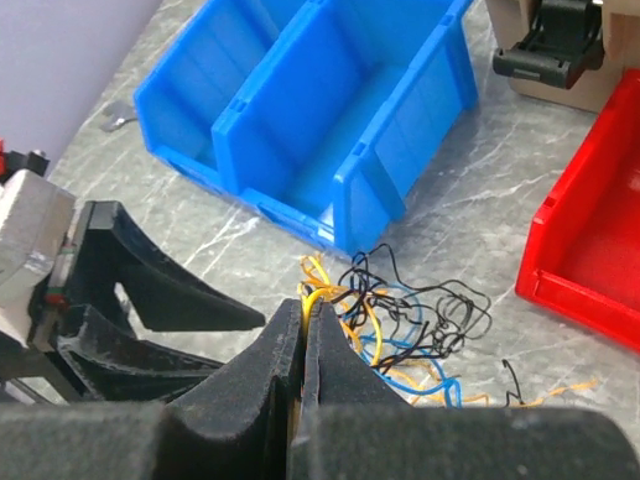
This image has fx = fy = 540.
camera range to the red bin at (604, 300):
35.9 centimeters
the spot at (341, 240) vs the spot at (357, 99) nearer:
the spot at (341, 240)
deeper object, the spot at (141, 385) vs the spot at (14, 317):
the spot at (141, 385)
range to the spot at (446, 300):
45.3 centimeters
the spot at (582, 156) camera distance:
37.5 centimeters
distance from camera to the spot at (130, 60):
83.2 centimeters
